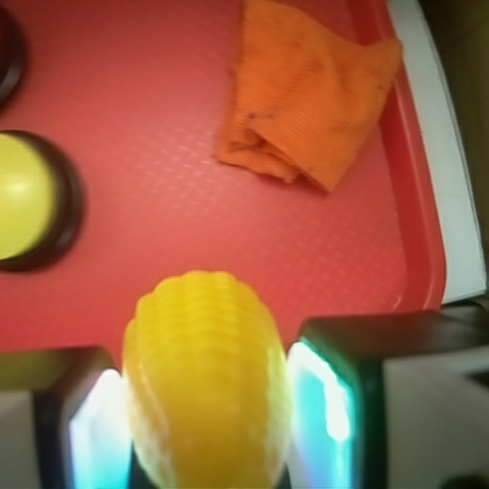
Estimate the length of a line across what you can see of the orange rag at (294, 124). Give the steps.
True size ≈ 8.8 cm
Edges: (279, 177), (324, 28)
Size in the image = √((324 − 279)² + (177 − 28)²) = 156 px
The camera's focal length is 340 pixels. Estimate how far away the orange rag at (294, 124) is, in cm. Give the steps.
Distance from the camera = focal length × true size ÷ size in the image = 340 × 8.8 ÷ 156 = 19.2 cm
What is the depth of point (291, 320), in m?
0.22
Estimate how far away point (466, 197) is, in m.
0.22
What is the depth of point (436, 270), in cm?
20.0
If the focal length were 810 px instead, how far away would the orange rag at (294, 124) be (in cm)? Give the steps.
Distance from the camera = focal length × true size ÷ size in the image = 810 × 8.8 ÷ 156 = 45.7 cm
